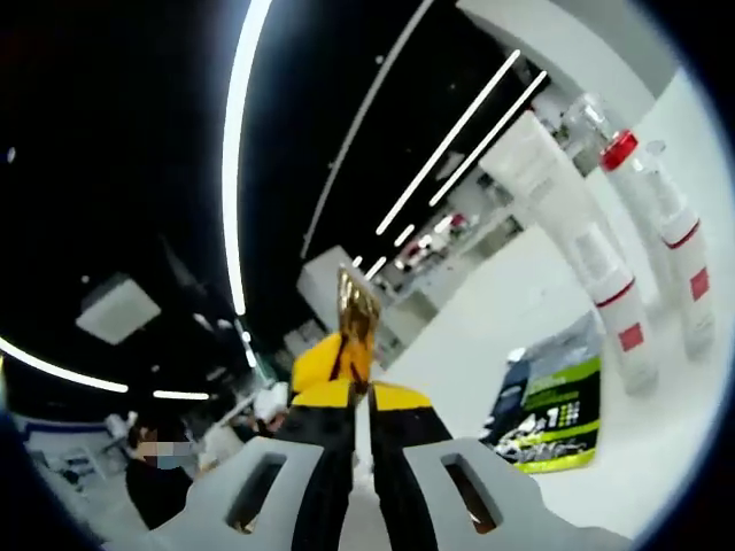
How far from the camera would you say the spot at 469,145 is? Round it.
Answer: Roughly 133 inches.
Camera-to-spot at 443,365 range? Round it.
Answer: Estimated at 16 inches.
i need the depth for the spot at 501,122
Round it.
Answer: Around 119 inches.
Compare the depth of the spot at 309,439 and the spot at 415,318. Which is farther?
Answer: I think the spot at 415,318.
What is the distance between the camera and the spot at 518,316? Round it.
Answer: 13 inches, roughly.
I want to know how far the spot at 536,404 is from the camera. Round it.
Answer: 6 inches.
How far apart are the spot at 469,145 and the spot at 443,365 in real space, point to point? Round it.
Answer: Somewhere around 161 inches.
